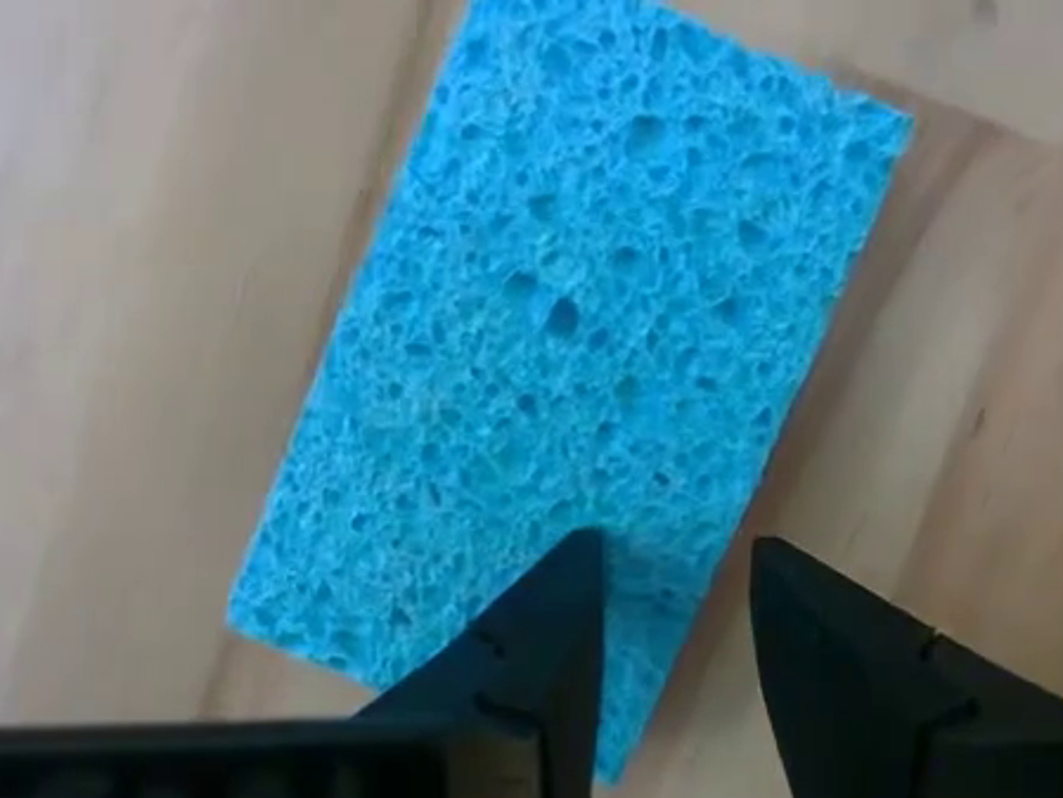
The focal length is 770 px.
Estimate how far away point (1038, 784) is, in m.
0.046
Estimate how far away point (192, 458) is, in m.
0.122
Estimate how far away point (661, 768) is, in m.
0.127
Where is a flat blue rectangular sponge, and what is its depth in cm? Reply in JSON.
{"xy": [569, 356], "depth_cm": 10.7}
